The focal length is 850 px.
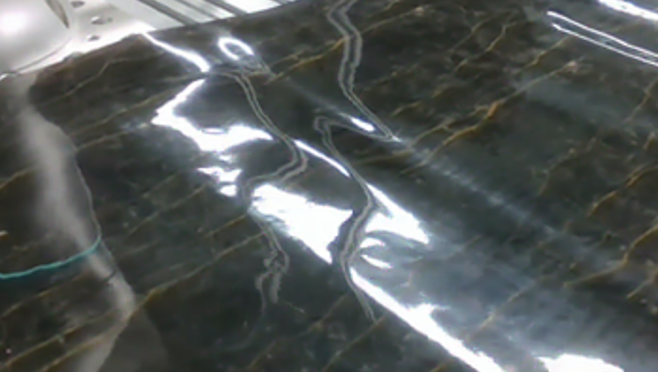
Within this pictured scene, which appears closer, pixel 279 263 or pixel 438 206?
pixel 279 263

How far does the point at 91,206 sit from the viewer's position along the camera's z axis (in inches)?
18.68

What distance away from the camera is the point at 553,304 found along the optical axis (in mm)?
394

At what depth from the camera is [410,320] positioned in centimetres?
39.0

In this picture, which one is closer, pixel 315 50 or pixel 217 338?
pixel 217 338

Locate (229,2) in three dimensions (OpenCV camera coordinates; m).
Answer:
(-0.084, -0.154, 0.714)

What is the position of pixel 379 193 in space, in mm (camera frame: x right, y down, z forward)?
(28, 4, 473)

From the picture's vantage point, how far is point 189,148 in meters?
0.521

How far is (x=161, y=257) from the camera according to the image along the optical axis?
0.434 metres

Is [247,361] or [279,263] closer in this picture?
[247,361]

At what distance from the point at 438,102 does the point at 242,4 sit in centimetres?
23.1

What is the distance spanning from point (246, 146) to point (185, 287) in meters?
0.129

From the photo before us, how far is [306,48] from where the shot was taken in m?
0.633

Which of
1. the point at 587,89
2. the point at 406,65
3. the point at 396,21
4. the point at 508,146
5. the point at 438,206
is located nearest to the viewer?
the point at 438,206

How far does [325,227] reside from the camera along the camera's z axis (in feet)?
1.474

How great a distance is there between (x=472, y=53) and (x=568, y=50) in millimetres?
70

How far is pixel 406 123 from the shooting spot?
21.06 inches

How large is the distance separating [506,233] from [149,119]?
24.5 centimetres

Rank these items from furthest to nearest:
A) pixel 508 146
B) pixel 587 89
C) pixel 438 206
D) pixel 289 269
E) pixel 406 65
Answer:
pixel 406 65, pixel 587 89, pixel 508 146, pixel 438 206, pixel 289 269

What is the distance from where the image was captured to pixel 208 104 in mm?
565

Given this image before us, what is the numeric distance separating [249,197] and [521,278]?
15.6cm

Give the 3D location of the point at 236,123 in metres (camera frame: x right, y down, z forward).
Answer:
(-0.059, -0.040, 0.543)

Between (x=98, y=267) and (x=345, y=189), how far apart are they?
13.8cm
